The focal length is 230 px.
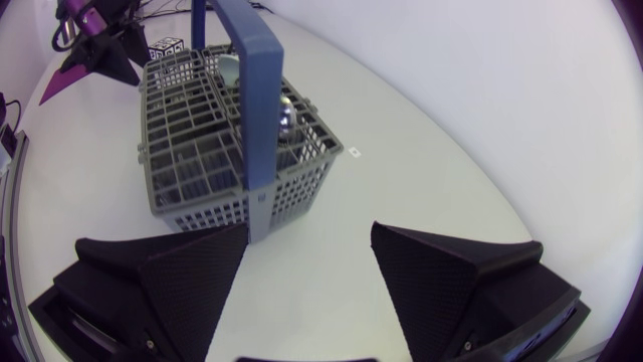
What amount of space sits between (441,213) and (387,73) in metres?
0.391

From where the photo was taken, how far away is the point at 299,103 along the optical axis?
203 mm

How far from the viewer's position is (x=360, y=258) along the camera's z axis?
9.83 inches

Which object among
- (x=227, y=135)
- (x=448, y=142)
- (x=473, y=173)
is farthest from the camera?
(x=448, y=142)

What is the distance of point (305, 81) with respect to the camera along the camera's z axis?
1.469 feet

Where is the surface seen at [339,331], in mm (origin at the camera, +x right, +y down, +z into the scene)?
(28, 169, 194)

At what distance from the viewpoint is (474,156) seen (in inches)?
17.31

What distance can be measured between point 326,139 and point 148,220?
0.739 feet

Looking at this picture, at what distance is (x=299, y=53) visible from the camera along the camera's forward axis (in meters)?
0.528

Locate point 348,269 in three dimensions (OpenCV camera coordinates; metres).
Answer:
(0.040, 0.114, 0.239)

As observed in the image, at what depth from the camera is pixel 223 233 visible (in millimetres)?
79

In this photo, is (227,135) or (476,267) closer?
(476,267)

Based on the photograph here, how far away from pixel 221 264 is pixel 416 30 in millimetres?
569

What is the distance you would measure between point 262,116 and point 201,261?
0.068 meters

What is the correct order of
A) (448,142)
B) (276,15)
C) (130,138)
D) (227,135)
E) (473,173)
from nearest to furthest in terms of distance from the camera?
1. (227,135)
2. (130,138)
3. (473,173)
4. (448,142)
5. (276,15)

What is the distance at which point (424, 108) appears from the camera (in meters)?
0.501

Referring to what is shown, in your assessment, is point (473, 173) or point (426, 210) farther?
point (473, 173)

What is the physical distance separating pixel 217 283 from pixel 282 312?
6.24 inches

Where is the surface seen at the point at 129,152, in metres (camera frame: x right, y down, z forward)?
(-0.274, -0.026, 0.261)

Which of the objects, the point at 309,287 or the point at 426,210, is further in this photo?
the point at 426,210

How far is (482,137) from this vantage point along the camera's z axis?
0.408 metres

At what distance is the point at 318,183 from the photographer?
0.684 ft

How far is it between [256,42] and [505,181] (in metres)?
0.570
